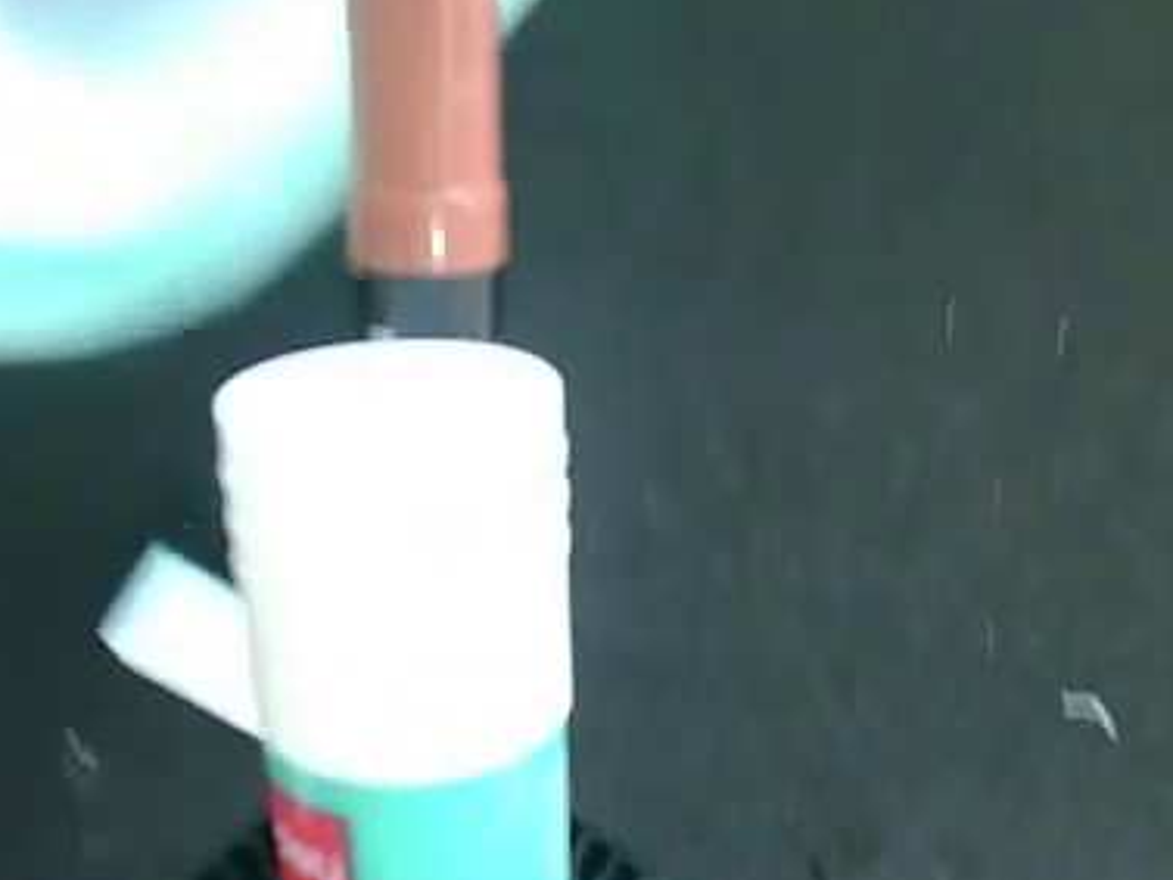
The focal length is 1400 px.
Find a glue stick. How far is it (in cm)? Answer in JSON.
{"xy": [396, 495], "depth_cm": 9.1}
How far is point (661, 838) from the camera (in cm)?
23.2
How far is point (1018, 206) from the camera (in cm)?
24.2
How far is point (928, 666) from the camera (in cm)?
23.8
